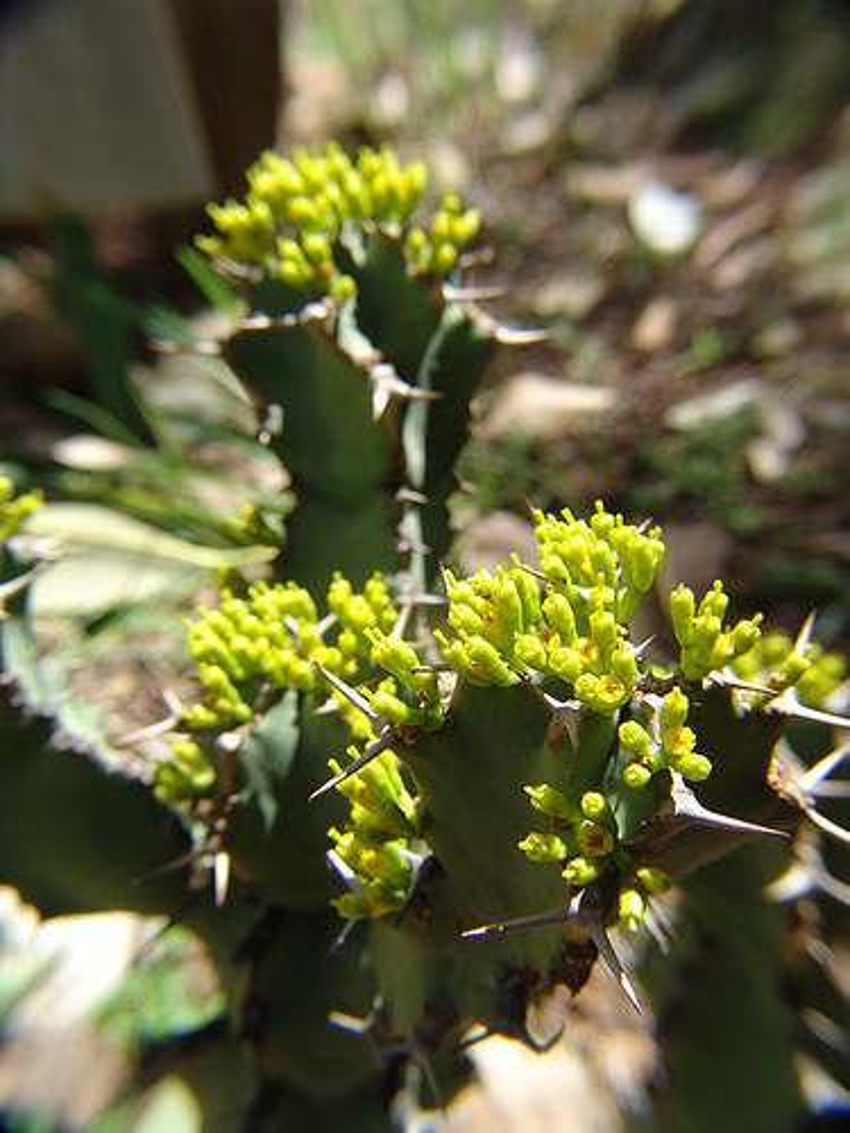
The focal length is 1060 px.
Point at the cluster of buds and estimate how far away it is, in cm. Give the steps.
Pixel: (332, 216)
Endpoints: (198, 239), (474, 211)
Size in pixels = sqrt((474 - 198)^2 + (239 - 211)^2) = 277 px
True size: about 4.7 cm
Depth = focal length * true size / size in pixels = 1060 * 4.7 / 277 = 18.0 cm
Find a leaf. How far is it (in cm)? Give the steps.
Pixel: (119, 560)
Endpoints: (26, 533), (273, 558)
Size in pixels = sqrt((273 - 26)^2 + (558 - 533)^2) = 248 px
True size: about 6.4 cm
Depth = focal length * true size / size in pixels = 1060 * 6.4 / 248 = 27.4 cm
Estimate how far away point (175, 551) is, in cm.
27.9
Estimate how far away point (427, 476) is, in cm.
18.0
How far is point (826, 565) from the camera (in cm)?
27.3
